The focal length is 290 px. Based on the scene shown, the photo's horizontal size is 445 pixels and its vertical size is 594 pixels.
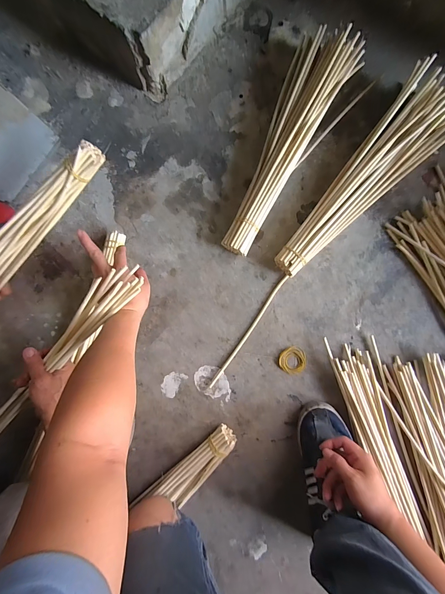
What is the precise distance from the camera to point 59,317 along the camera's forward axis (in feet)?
2.046

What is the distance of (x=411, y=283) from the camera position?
0.584 meters

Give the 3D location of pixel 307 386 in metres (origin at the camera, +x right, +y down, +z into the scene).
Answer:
(0.174, 0.184, 0.589)

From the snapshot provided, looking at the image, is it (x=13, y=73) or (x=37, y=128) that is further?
(x=13, y=73)

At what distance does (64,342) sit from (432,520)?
761 millimetres

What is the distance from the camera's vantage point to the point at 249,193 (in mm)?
564

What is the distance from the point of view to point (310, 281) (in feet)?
1.959

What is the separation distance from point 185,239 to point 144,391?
1.109 ft

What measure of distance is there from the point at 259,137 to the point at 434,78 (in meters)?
0.328

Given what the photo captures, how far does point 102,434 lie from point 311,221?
0.487 metres

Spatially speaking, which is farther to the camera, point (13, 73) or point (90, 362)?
point (13, 73)

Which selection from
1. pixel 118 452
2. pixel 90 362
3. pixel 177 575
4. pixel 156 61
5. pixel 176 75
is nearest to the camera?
pixel 118 452

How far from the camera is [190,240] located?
0.613m

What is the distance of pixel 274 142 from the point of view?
1.816 ft

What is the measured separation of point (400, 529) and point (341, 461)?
10.5 centimetres

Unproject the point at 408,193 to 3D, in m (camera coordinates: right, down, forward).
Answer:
(0.376, -0.208, 0.580)

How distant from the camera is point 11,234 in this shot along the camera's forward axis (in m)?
0.506

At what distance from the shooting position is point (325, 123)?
22.94 inches

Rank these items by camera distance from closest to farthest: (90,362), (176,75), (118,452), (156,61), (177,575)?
(118,452), (90,362), (177,575), (156,61), (176,75)

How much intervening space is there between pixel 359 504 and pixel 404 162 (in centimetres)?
59.5

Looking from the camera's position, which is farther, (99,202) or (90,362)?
(99,202)

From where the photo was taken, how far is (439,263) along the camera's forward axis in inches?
21.89

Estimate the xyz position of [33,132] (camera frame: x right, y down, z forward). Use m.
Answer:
(-0.378, -0.329, 0.573)
